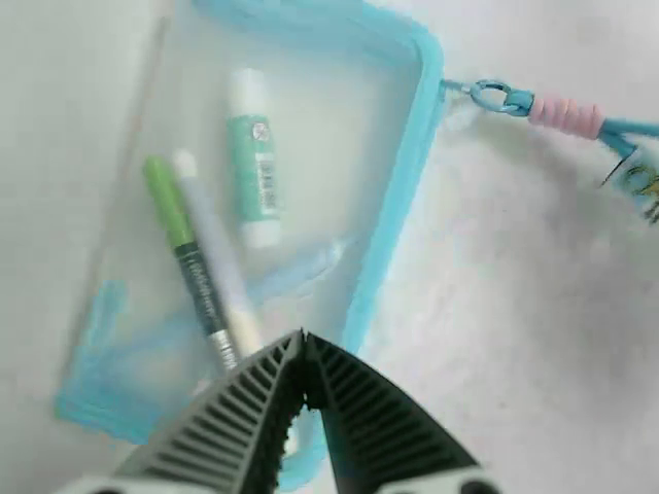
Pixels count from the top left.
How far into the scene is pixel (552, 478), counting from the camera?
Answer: I'd say 22.9 cm.
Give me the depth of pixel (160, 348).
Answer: Pixel (160, 348) sits about 24.0 cm away.
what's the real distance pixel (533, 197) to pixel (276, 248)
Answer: approx 12.9 cm
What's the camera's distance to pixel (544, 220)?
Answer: It's roughly 22.5 cm from the lens.
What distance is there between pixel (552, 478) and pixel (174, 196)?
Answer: Straight line: 23.6 cm.
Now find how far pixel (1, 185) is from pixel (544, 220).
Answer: Looks like 27.5 cm.
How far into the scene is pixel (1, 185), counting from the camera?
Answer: 24.2 cm from the camera.
